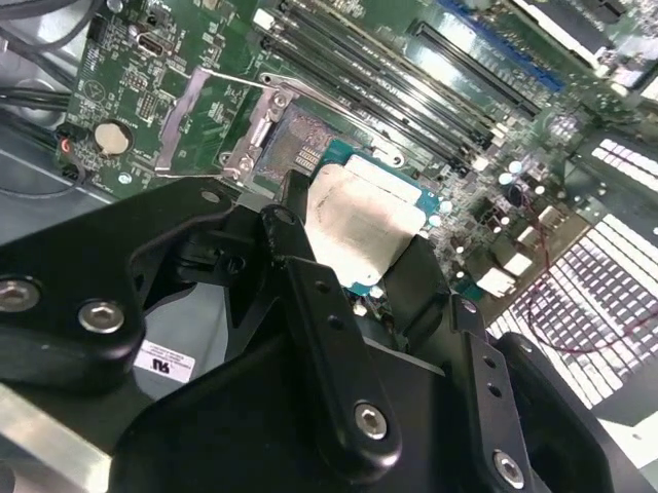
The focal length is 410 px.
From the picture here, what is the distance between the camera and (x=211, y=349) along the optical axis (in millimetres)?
223

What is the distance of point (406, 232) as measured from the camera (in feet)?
0.49

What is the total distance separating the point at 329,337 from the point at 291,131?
0.20 m

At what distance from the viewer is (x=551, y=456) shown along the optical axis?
92 mm

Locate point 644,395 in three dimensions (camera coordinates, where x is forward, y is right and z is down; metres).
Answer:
(0.172, 0.135, 0.065)

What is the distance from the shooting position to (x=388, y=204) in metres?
0.14

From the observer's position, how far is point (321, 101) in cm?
22.5

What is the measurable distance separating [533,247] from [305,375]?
254 millimetres

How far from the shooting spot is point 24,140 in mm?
267

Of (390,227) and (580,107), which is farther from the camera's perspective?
(580,107)

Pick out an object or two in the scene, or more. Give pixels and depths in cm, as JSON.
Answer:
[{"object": "cpu", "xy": [361, 221], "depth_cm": 14.8}]

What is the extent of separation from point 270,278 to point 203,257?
20 millimetres

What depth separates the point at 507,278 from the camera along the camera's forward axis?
0.910ft

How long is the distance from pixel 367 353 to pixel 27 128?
295 millimetres

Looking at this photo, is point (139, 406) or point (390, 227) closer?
point (139, 406)

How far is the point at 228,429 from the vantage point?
0.199 ft

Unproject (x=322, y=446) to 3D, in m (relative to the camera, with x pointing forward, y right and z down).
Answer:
(0.062, -0.001, 0.031)

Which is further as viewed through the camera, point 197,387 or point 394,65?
point 394,65
